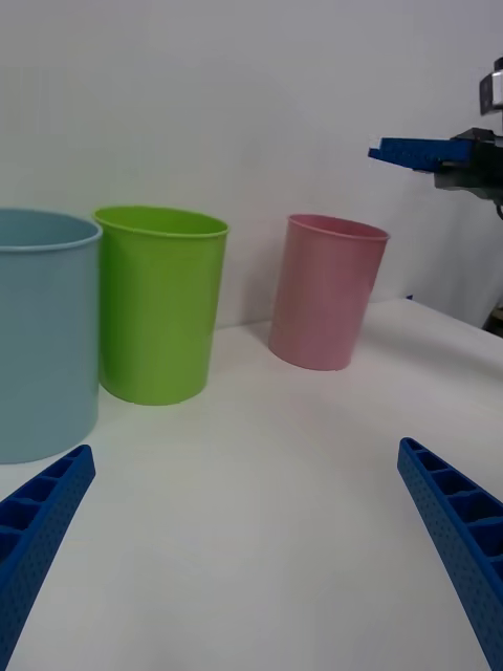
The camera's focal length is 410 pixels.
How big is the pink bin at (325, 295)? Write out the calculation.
Actual span ≈ 25.0 cm
Edge pixels: (310, 369), (340, 219)
Span in pixels = sqrt((340 - 310)^2 + (369 - 219)^2) = 153 px
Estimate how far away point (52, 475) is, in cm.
13.3
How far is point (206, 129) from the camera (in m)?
0.558
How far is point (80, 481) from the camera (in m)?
0.141
